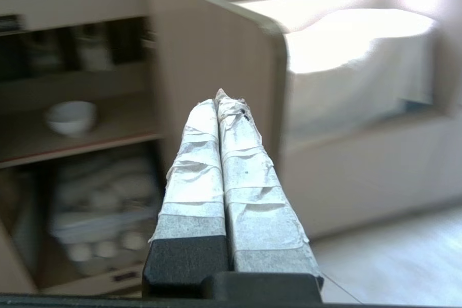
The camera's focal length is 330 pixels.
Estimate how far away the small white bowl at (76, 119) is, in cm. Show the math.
True size ~ 12.0 cm
Edge pixels: (45, 119), (95, 119)
Size in pixels = 95 - 45 = 50 px
Depth = focal length * true size / size in pixels = 330 * 12.0 / 50 = 79.2 cm
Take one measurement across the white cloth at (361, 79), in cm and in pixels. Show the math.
True size ~ 33.8 cm
Edge pixels: (360, 9), (362, 125)
Size in pixels = sqrt((362 - 360)**2 + (125 - 9)**2) = 116 px
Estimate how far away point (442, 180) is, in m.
1.10
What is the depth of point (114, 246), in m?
0.93
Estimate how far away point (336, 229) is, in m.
1.08
